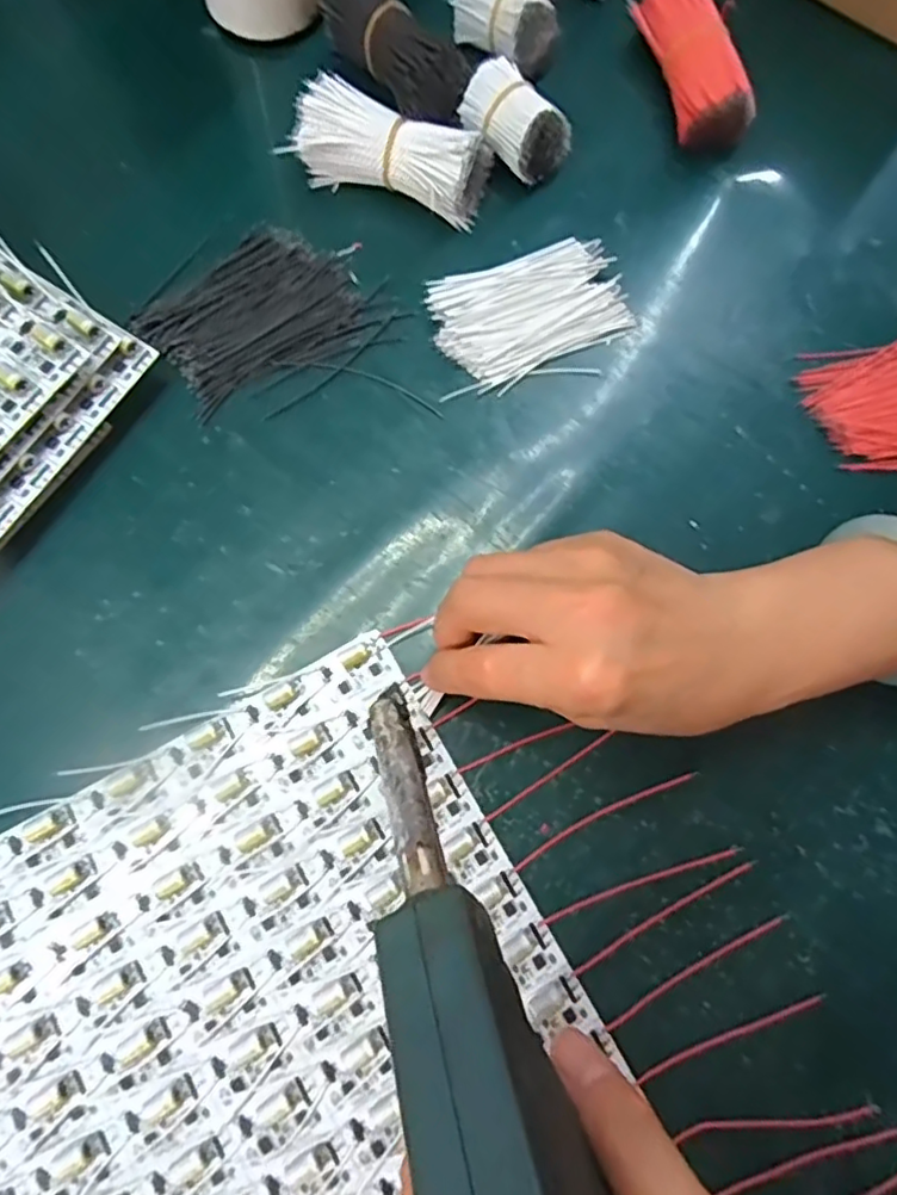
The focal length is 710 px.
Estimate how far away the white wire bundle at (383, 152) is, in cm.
35.2
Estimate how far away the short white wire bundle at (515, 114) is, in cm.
36.0
